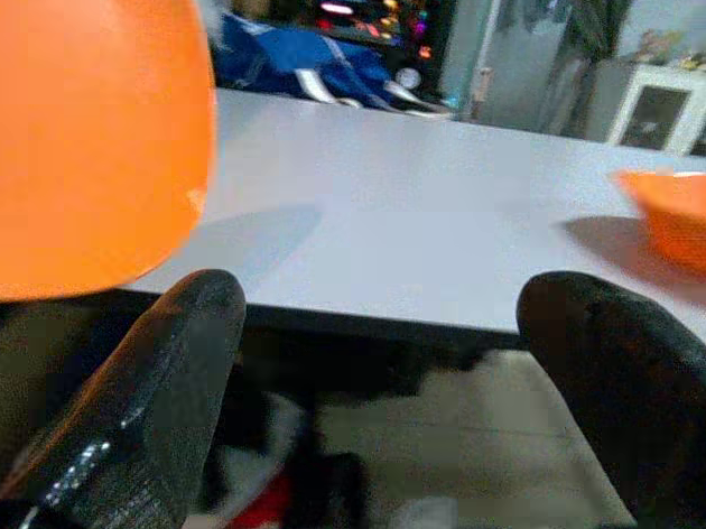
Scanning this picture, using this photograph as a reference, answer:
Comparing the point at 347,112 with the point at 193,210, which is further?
the point at 347,112

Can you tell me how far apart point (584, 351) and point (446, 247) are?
0.925ft

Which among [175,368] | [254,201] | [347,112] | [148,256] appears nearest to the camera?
[175,368]

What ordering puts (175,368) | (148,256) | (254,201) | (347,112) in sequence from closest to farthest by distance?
(175,368)
(148,256)
(254,201)
(347,112)

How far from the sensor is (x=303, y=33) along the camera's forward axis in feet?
2.731

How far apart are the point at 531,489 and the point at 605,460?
913 mm

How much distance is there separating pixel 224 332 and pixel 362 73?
876mm

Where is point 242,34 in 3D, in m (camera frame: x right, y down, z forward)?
(-0.202, -0.424, 0.824)

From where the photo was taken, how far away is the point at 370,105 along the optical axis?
870mm

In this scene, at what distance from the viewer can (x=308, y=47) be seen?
827mm

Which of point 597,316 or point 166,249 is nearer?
point 597,316

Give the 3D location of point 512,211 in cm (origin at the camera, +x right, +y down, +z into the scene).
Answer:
(16.0, -5.3, 45.0)

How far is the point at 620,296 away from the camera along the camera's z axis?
0.077m

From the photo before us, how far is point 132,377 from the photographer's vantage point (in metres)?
0.062

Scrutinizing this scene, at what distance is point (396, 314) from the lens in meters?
0.269

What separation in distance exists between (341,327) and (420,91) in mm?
846

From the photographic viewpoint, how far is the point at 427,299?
0.287 metres

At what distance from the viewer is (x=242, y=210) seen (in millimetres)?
355

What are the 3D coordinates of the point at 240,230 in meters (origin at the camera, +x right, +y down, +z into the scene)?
(-0.081, -0.025, 0.326)

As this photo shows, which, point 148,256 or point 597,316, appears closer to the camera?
point 597,316

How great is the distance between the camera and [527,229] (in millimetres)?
416

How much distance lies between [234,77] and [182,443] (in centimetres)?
87.6
